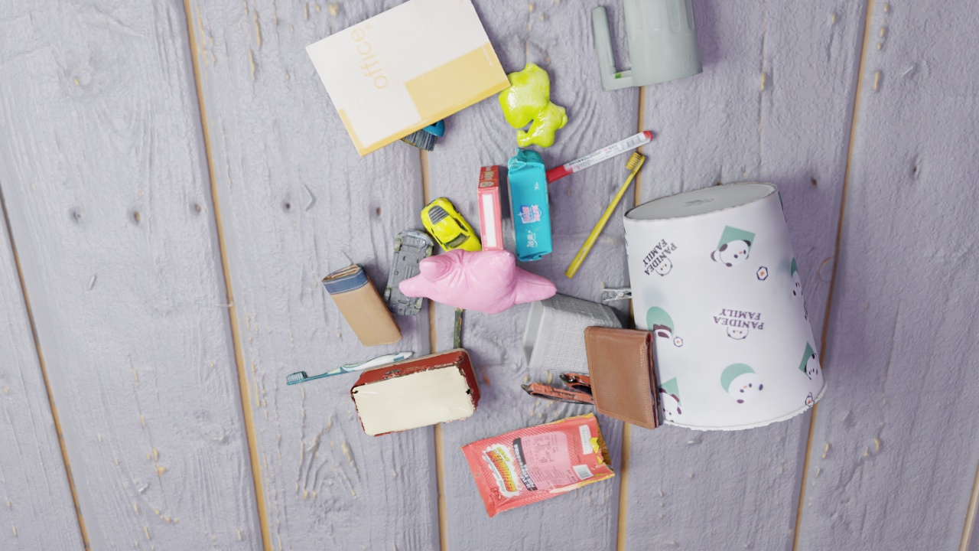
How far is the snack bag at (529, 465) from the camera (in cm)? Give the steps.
Opposite edges: (474, 480), (604, 439)
Physical size ≈ 20.1 cm
Size in the image = sqrt((604 - 474)^2 + (480 - 439)^2) = 136 px
Focal length ≈ 700 px
Depth = focal length * physical size / size in the image = 700 * 20.1 / 136 = 103.5 cm
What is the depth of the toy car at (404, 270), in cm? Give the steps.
Opposite edges: (416, 230), (400, 315)
Physical size ≈ 11.8 cm
Size in the image = sqrt((416 - 400)^2 + (315 - 230)^2) = 86 px
Depth = focal length * physical size / size in the image = 700 * 11.8 / 86 = 96.0 cm
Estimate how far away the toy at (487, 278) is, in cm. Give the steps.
Opposite edges: (399, 286), (555, 286)
Physical size ≈ 19.8 cm
Size in the image = 555 - 399 = 156 px
Depth = focal length * physical size / size in the image = 700 * 19.8 / 156 = 88.8 cm
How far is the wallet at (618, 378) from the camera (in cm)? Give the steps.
Opposite edges: (618, 328), (626, 422)
Physical size ≈ 11.8 cm
Size in the image = sqrt((626 - 618)^2 + (422 - 328)^2) = 94 px
Depth = focal length * physical size / size in the image = 700 * 11.8 / 94 = 87.9 cm
